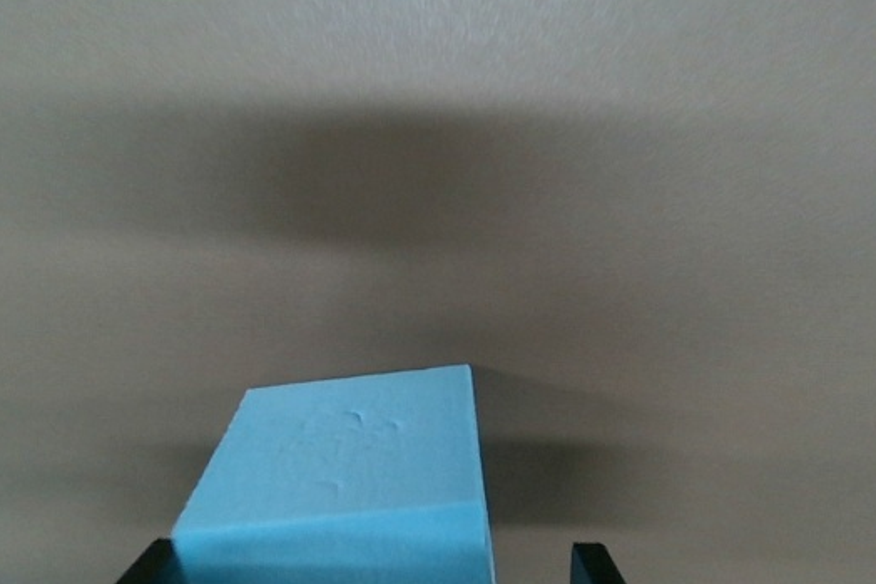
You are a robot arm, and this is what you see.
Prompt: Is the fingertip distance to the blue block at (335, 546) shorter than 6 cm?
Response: yes

